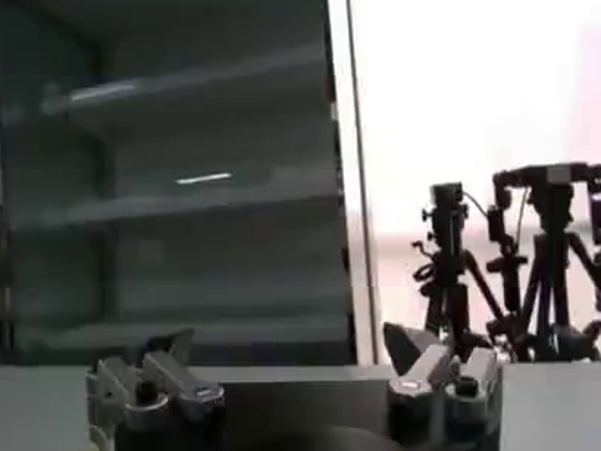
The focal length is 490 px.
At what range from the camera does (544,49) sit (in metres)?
1.647

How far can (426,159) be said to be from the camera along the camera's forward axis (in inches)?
66.63

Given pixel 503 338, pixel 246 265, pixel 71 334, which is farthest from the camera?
pixel 246 265

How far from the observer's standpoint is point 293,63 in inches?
49.46

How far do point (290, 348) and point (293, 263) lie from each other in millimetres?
271

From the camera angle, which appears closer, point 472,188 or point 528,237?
point 528,237

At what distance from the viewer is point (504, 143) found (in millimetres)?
1666

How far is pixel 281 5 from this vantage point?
1.646 m

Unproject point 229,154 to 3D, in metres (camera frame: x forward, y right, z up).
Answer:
(1.665, -0.242, 0.240)

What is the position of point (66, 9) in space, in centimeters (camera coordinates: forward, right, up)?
(157.6, -76.9, 71.0)

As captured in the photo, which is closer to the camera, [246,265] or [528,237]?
[528,237]

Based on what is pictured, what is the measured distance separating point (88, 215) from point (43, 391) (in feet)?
2.565

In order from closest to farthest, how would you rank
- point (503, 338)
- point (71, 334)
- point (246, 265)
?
point (503, 338), point (71, 334), point (246, 265)

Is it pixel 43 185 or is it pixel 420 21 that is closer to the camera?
pixel 43 185

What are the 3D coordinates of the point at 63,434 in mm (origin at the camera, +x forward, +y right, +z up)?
(502, -253, -223)

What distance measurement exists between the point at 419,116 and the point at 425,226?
15.70 inches

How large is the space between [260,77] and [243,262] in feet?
2.010

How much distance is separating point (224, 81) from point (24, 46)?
66.8cm

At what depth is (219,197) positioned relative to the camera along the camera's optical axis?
50.04 inches

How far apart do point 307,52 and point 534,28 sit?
2.889 feet

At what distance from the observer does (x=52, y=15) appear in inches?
62.34

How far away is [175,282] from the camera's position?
1682 millimetres

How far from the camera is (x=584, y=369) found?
0.583m
